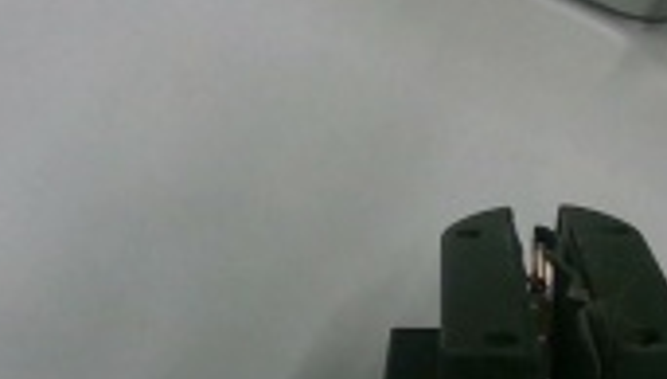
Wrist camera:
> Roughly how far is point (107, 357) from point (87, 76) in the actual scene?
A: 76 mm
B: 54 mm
B
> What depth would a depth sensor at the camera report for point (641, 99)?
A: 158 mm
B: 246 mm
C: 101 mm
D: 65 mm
A
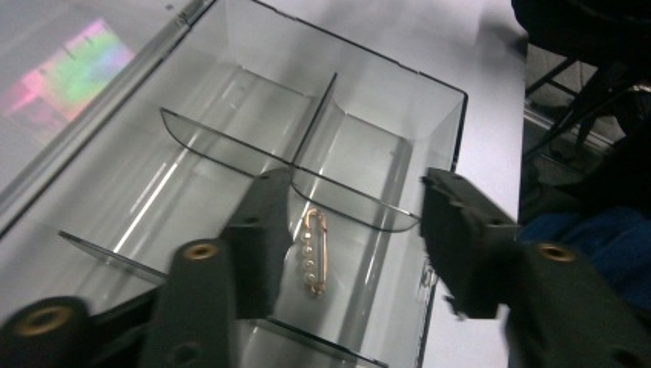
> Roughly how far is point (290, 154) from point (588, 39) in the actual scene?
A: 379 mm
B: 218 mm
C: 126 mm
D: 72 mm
B
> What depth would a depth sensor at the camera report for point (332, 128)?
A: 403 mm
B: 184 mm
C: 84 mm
B
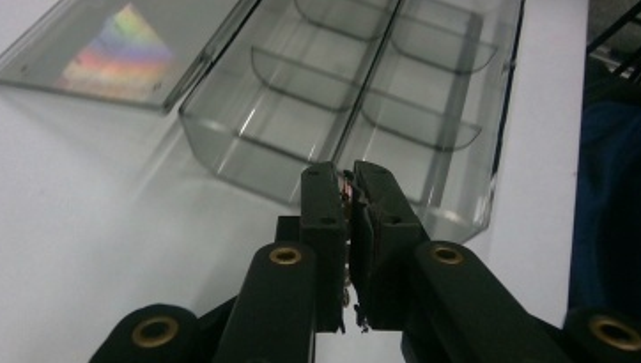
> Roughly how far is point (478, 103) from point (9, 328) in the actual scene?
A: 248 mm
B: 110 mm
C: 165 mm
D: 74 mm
A
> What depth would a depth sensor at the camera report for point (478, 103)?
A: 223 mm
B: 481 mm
A
